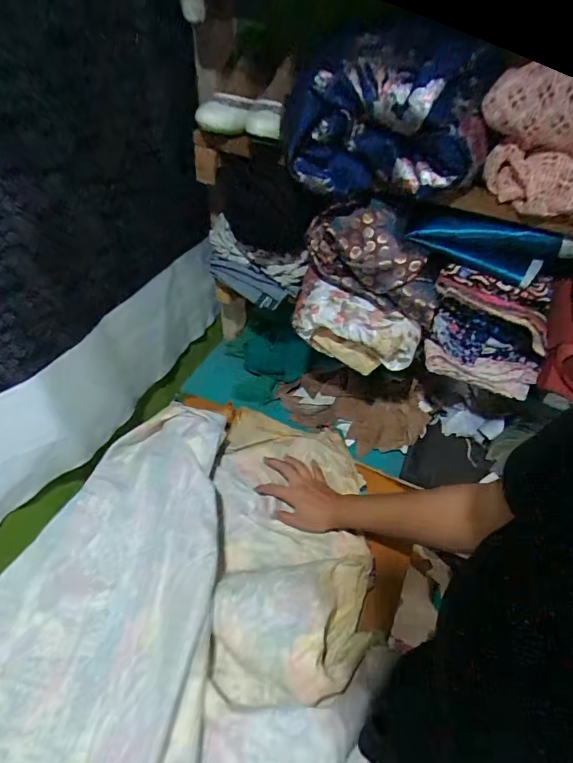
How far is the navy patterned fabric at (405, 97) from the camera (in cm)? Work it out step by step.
Opposite edges: (281, 127), (486, 127)
True span ≈ 25.9 cm
Span in pixels = 486 - 281 = 205 px
Focal length ≈ 420 px
Distance from the camera = focal length × true span / span in pixels = 420 × 25.9 / 205 = 53.1 cm
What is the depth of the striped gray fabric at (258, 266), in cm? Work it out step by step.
Opposite edges: (209, 233), (305, 274)
True span ≈ 19.5 cm
Span in pixels = √((305 - 209)² + (274 - 233)²) = 104 px
Distance from the camera = focal length × true span / span in pixels = 420 × 19.5 / 104 = 78.8 cm
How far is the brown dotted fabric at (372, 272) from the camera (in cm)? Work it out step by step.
Opposite edges: (306, 232), (438, 297)
True span ≈ 22.3 cm
Span in pixels = √((438 - 306)² + (297 - 232)²) = 147 px
Distance from the camera = focal length × true span / span in pixels = 420 × 22.3 / 147 = 63.7 cm
